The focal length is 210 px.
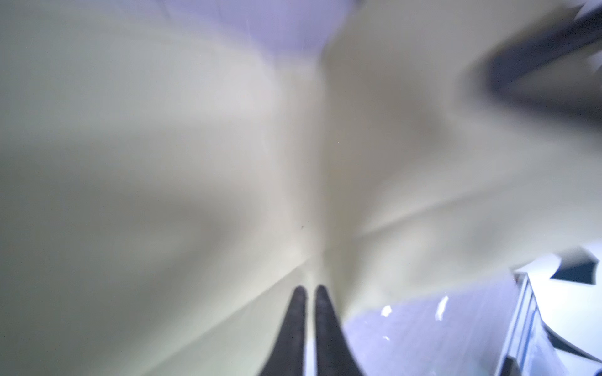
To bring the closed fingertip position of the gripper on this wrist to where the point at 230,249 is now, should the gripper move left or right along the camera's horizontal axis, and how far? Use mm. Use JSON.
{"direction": "left", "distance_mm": 53}

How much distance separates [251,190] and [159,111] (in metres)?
0.075

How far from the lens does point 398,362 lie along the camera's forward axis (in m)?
0.218

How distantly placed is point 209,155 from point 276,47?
0.383ft

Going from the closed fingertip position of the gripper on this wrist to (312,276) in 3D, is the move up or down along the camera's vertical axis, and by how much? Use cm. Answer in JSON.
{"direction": "down", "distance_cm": 2.6}

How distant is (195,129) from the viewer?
0.144 m

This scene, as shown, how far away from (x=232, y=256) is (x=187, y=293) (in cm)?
3.1

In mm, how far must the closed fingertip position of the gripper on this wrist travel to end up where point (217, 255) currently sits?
75

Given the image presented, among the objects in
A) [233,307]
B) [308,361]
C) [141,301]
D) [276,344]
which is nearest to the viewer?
[276,344]

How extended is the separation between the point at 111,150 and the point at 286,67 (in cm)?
14.6

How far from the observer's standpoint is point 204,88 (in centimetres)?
15.1

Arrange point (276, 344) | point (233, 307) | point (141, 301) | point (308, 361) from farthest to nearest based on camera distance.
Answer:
1. point (308, 361)
2. point (233, 307)
3. point (141, 301)
4. point (276, 344)

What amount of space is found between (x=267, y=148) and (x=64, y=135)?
0.113 m

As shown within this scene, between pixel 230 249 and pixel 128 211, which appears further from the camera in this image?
pixel 230 249

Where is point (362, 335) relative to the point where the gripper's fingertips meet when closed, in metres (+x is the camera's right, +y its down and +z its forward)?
(0.051, 0.086, 0.103)

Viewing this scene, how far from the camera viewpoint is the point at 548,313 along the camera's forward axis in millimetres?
507

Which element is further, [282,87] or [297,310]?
[282,87]

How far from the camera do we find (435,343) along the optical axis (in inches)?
10.15

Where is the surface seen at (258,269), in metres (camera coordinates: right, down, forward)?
(-0.036, 0.061, 0.153)

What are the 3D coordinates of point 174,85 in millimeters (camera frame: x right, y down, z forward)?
(-90, -59, 141)

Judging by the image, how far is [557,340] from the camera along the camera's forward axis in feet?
1.672

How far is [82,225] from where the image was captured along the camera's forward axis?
0.107 meters

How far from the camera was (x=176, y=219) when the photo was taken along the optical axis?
130mm

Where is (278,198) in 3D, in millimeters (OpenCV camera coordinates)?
(-24, 14, 170)

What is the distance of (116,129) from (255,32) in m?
0.131

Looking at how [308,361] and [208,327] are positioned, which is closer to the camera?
[208,327]

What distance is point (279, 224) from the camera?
16.8cm
